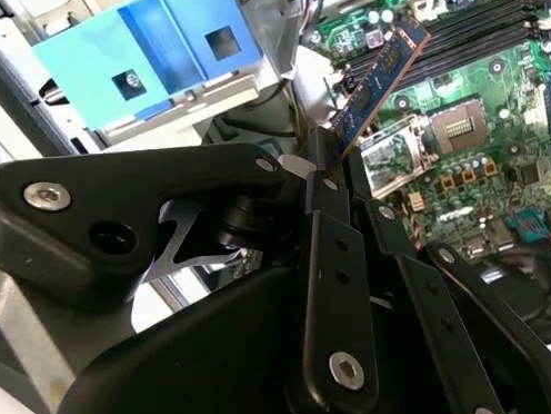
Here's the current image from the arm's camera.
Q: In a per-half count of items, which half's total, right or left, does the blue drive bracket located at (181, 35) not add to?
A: right
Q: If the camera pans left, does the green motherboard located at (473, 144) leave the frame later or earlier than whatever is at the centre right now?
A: earlier
